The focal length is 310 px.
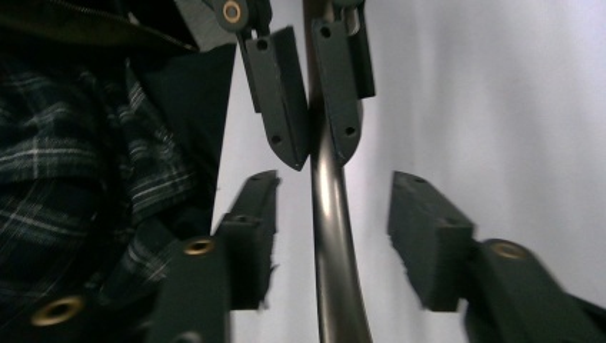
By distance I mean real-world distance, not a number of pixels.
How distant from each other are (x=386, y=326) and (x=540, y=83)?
0.476 ft

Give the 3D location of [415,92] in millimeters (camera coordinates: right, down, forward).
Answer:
(64, -45, 177)

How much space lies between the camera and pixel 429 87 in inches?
6.89

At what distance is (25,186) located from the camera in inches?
9.68

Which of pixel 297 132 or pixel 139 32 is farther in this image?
pixel 139 32

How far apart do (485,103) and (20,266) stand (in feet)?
1.134

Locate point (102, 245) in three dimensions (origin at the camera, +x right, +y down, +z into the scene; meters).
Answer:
(-0.188, 0.069, 0.289)

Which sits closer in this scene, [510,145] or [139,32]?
[510,145]

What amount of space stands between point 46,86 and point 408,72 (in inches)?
12.57

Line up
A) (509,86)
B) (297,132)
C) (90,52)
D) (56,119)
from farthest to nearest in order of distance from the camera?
(90,52)
(56,119)
(509,86)
(297,132)

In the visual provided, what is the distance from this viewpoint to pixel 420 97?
17.5 cm

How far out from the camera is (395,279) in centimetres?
15.1

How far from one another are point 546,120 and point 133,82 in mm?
358

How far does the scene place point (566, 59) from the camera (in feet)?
0.519

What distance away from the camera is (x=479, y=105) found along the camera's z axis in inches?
6.46

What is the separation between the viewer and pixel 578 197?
139 mm

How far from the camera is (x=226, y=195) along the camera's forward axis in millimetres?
193
